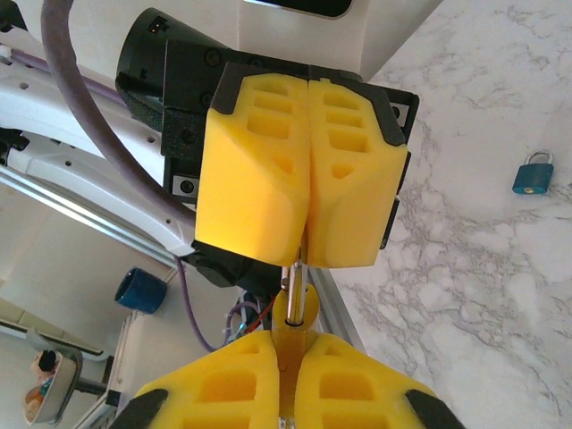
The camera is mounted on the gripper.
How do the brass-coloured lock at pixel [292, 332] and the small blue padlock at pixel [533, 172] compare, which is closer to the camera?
the brass-coloured lock
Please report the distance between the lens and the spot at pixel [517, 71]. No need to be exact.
38cm
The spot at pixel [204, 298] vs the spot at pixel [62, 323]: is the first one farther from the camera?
nope
